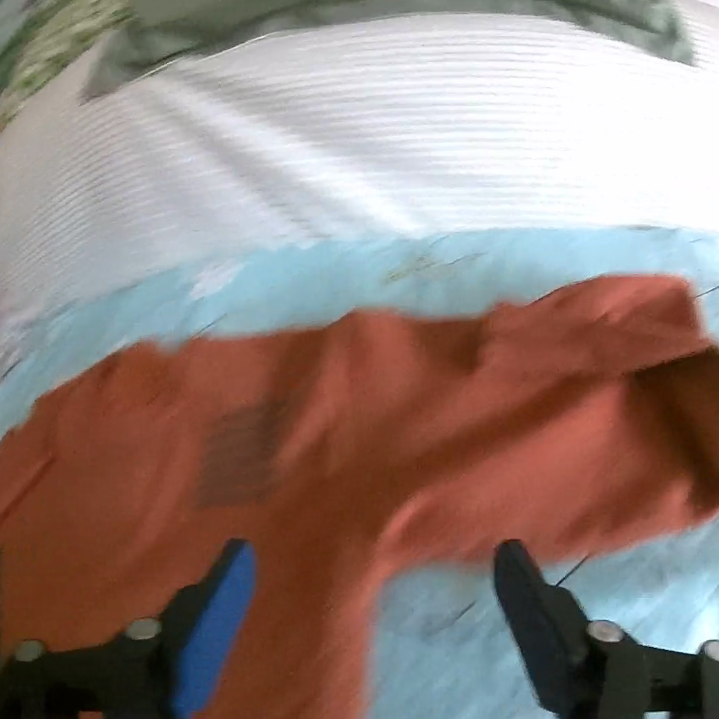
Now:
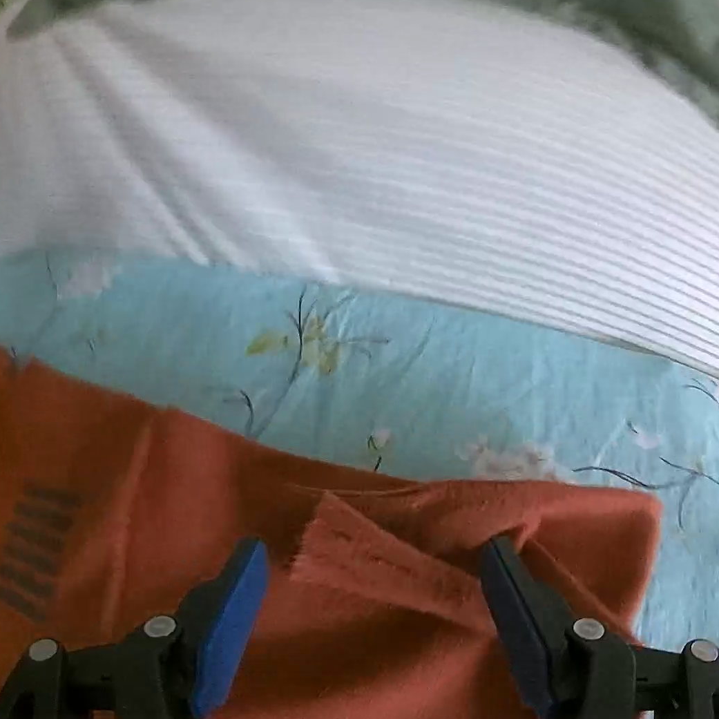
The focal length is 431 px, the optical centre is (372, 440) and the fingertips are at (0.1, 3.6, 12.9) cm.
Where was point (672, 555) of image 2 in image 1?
out of view
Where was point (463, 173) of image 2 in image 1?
[488, 136]
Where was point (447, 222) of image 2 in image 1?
[489, 172]
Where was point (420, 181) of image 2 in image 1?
[462, 148]
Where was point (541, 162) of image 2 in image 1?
[538, 115]
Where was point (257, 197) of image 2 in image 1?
[349, 184]
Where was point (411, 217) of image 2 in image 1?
[464, 175]
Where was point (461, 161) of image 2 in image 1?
[483, 128]
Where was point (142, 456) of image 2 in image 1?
[334, 351]
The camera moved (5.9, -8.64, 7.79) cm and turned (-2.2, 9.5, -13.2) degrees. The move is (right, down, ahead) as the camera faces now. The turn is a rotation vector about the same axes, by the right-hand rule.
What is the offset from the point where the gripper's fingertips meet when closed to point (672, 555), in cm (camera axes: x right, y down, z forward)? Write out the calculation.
Same point in image 1: out of view, so can't triangulate
Depth by eye ≈ 16.1 cm
Right of the camera ≈ 14.1 cm
Down from the camera ≈ 5.4 cm
Offset = (right, down, depth) − fingertips = (14.1, 5.4, 16.1) − (0.1, 3.6, 12.9) = (14.0, 1.8, 3.2) cm
Between the fingers? no
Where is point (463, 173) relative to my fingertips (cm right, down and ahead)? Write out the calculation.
Same point in image 1: (488, 136)
Lens distortion: too large to triangulate
Depth by eye ≈ 23.2 cm
Right of the camera ≈ 5.8 cm
Down from the camera ≈ -17.0 cm
Offset = (right, down, depth) − fingertips = (5.8, -17.0, 23.2) − (0.1, 3.6, 12.9) = (5.7, -20.6, 10.3) cm
Between the fingers? no
